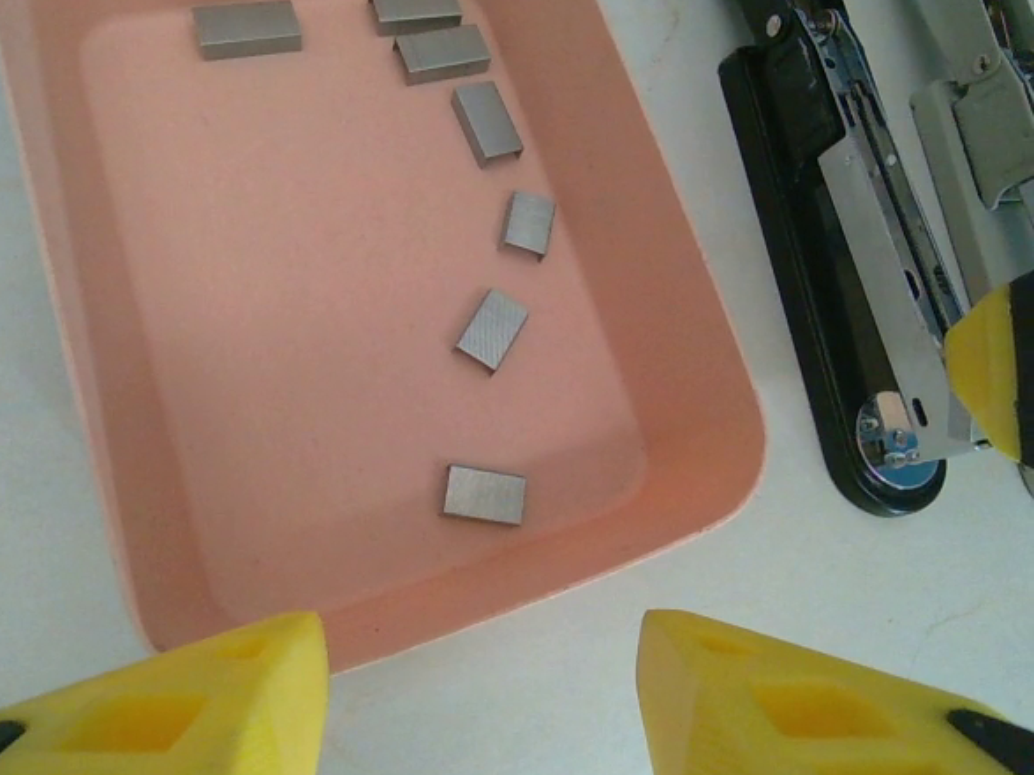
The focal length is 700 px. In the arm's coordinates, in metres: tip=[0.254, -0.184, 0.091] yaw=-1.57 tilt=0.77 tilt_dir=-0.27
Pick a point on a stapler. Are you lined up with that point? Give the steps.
Stapler: at (867, 284)
Spot straight below the gripper: (434, 631)
Offset right in the image ≈ 0.124 m
Offset up in the image ≈ 0.088 m
Image right, in the arm's axes = (cos(yaw), sin(yaw)) = (cos(-1.57), sin(-1.57)) = (0.001, -1.000)
Image up, in the arm's axes = (-sin(yaw), cos(yaw)) = (1.000, 0.001)
Move = offset right · image right + offset up · image up = 0.124 · (0.001, -1.000) + 0.088 · (1.000, 0.001) = (0.088, -0.124) m
New position = tip + move = (0.254, -0.184) + (0.088, -0.124) = (0.342, -0.308) m
Distance to move = √(0.088² + (-0.124)²) = 0.152 m
Lined up (within 0.02 m)? 0.152 ≥ 0.02, so no
